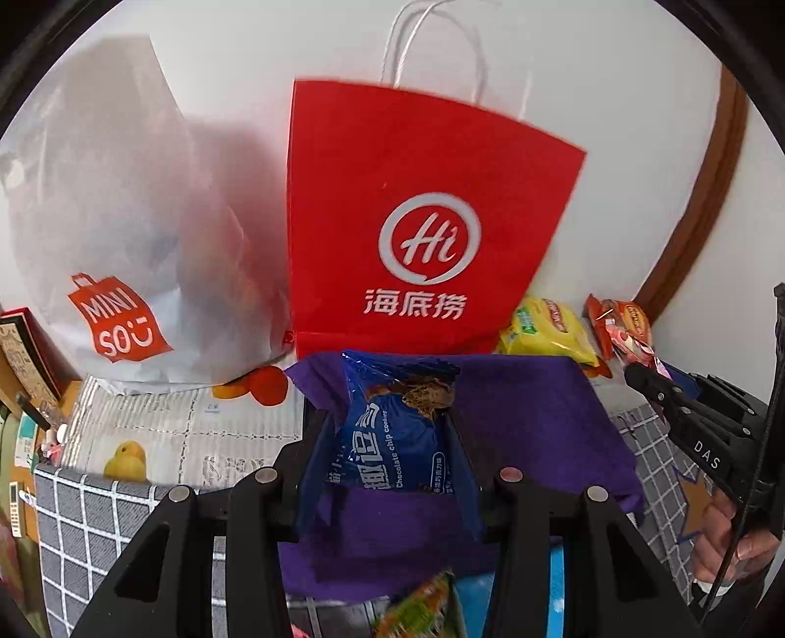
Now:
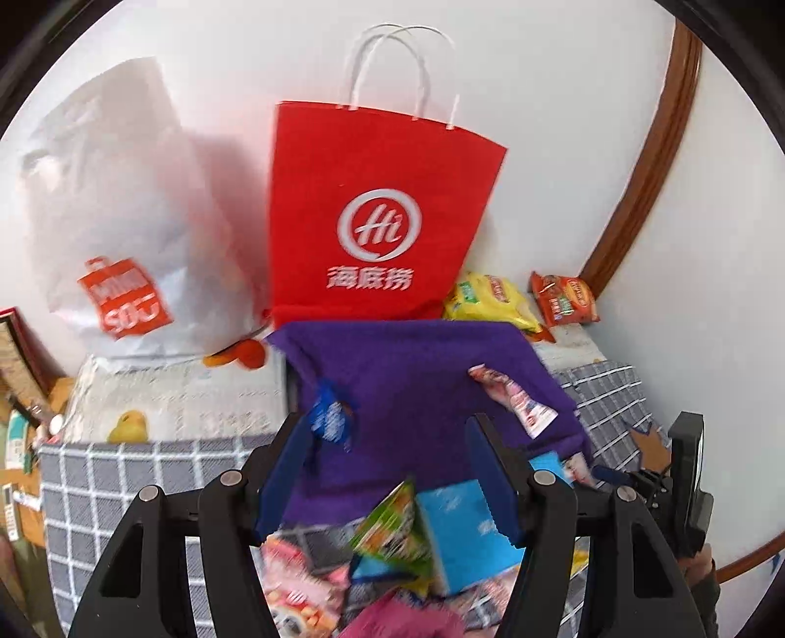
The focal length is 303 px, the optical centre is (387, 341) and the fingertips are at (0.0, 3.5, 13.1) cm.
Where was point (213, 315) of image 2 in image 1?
[219, 343]
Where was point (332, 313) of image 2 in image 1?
[366, 343]
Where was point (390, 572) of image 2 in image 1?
out of view
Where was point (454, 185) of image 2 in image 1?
[521, 193]
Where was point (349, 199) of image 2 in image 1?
[391, 206]
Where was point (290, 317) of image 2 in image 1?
[314, 346]
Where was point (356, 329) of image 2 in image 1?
[394, 363]
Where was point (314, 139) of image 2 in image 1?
[345, 126]
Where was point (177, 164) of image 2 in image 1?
[172, 162]
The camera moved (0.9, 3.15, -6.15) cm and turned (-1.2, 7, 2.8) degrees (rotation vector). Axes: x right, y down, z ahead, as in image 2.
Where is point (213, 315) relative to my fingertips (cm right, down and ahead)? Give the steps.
Same point in image 1: (219, 343)
Lens distortion: too large to triangulate
Depth ≈ 28.0 cm
Right of the camera ≈ -18.3 cm
Down from the camera ≈ -2.7 cm
Offset = (right, down, depth) - fingertips = (-18.3, -2.7, 28.0) - (0.0, 3.5, 13.1) = (-18.3, -6.2, 14.9) cm
If I closed now, would that point be between the fingertips? no
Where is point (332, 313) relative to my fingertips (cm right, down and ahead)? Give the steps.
Same point in image 1: (366, 343)
Lens distortion: small
Without the rotation = (366, 343) rotated by (1.2, -7, -2.8) degrees = (328, 339)
Disparity in y = 339 - 313 = 26 px
Pixels from centre = 339 - 341 = -2 px
Depth = (focal length × move down - pixels from centre × move ahead) / disparity = (303 × 3.15 - (-2) × (-6.15)) / 26 = (954.45 - 12.3) / 26 = 942.15 / 26 = 36.2 cm
Right of the camera = (x - centre x) × depth / focal length = (332 - 387) × 36.2 / 303 = -6.6 cm
Down from the camera = (y - centre y) × depth / focal length = (313 - 341) × 36.2 / 303 = -3.3 cm
Offset = (right, down, depth) - fingertips = (-6.6, -3.3, 36.2) - (0.0, 3.5, 13.1) = (-6.6, -6.8, 23.1) cm
If I closed now, would that point be between the fingertips? no
